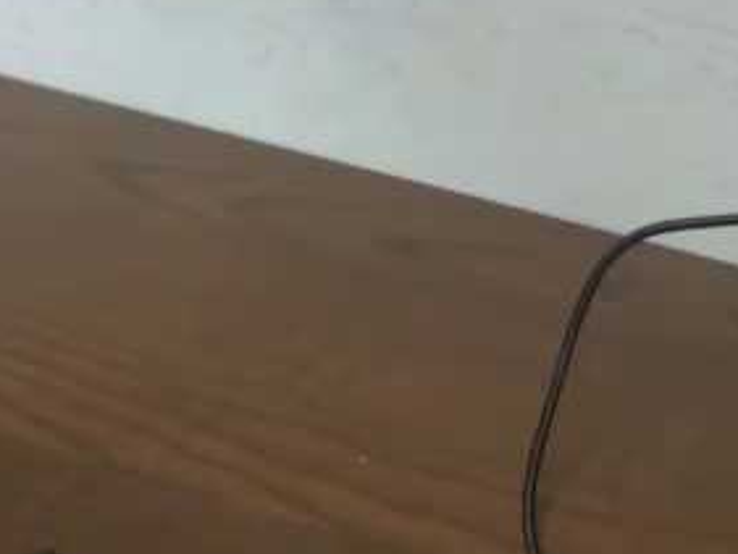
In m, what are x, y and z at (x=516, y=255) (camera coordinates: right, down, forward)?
(0.095, -0.013, 0.536)

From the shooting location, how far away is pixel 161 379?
396 mm

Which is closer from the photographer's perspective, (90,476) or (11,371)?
(90,476)

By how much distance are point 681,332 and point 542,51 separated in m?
0.203

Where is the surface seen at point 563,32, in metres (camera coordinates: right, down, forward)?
(0.124, -0.155, 0.535)

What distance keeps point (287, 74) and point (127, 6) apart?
124 mm

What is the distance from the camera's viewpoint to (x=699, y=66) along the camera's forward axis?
0.514 m

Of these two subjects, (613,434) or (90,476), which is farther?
(613,434)

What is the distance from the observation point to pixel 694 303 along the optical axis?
0.510m

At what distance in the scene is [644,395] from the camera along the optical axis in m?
0.421

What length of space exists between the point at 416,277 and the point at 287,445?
0.538 feet

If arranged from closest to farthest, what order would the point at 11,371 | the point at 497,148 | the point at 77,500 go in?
the point at 77,500 < the point at 11,371 < the point at 497,148

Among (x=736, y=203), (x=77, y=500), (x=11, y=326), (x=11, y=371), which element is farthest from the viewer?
(x=736, y=203)

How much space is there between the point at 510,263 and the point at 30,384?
0.914 feet

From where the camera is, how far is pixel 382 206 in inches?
22.82

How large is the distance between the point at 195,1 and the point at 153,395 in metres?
0.333

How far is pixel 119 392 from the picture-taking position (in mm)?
384

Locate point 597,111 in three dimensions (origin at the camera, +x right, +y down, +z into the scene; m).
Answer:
(0.151, -0.109, 0.548)

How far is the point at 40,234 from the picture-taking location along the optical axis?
1.621ft

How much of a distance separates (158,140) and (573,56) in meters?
0.293

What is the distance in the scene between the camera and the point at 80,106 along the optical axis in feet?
2.185

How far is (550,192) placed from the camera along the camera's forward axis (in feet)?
1.913

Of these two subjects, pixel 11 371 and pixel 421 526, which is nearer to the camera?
pixel 421 526
